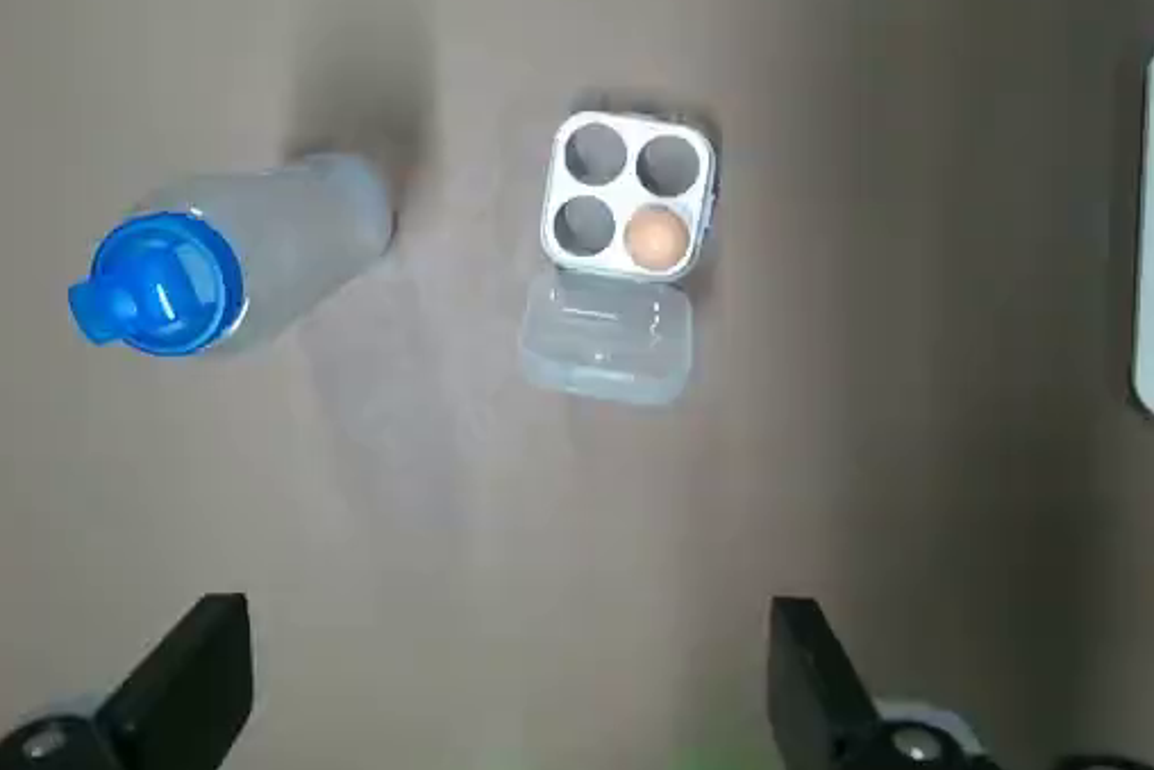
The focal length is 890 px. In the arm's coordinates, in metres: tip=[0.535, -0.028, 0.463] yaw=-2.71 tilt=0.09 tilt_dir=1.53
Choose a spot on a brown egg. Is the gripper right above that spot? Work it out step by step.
Brown egg: pixel (657, 237)
Spot straight below the gripper: (587, 265)
Error right in the image ≈ 0.045 m
Error up in the image ≈ 0.020 m
Image right, in the arm's axes = (cos(yaw), sin(yaw)) = (cos(-2.71), sin(-2.71)) = (-0.908, -0.418)
Image up, in the arm's axes = (-sin(yaw), cos(yaw)) = (0.418, -0.908)
Move = error right · image right + error up · image up = 0.045 · (-0.908, -0.418) + 0.020 · (0.418, -0.908) = (-0.033, -0.037) m
Goal = tip + move = (0.535, -0.028) + (-0.033, -0.037) = (0.502, -0.065) m
Distance to move = √((-0.033)² + (-0.037)²) = 0.050 m
Lined up (within 0.02 m)? 0.050 ≥ 0.02, so no
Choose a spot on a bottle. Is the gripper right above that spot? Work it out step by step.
Bottle: pixel (219, 260)
Spot straight below the gripper: (587, 265)
Error right in the image ≈ -0.154 m
Error up in the image ≈ 0.031 m
Image right, in the arm's axes = (cos(yaw), sin(yaw)) = (cos(-2.71), sin(-2.71)) = (-0.908, -0.418)
Image up, in the arm's axes = (-sin(yaw), cos(yaw)) = (0.418, -0.908)
Move = error right · image right + error up · image up = -0.154 · (-0.908, -0.418) + 0.031 · (0.418, -0.908) = (0.153, 0.036) m
Goal = tip + move = (0.535, -0.028) + (0.153, 0.036) = (0.688, 0.008) m
Distance to move = √(0.153² + 0.036²) = 0.157 m
Lined up (within 0.02 m)? 0.157 ≥ 0.02, so no
